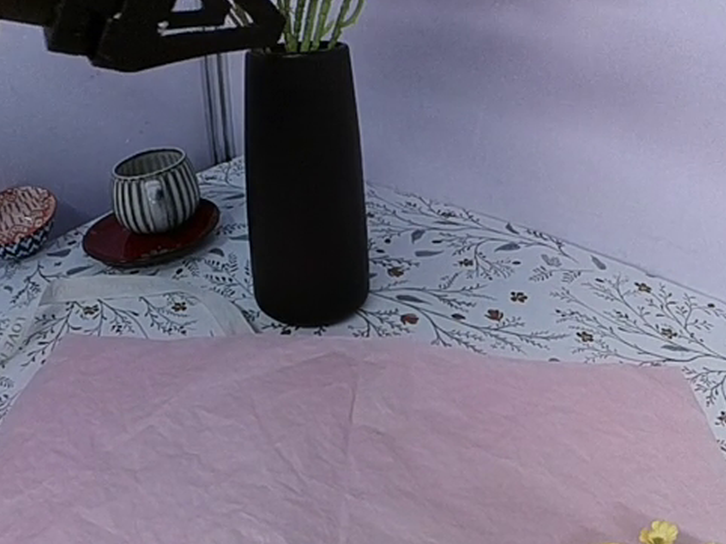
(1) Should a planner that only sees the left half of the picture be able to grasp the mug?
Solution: yes
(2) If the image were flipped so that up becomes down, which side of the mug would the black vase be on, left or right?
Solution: right
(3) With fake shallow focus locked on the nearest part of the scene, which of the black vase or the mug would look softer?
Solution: the mug
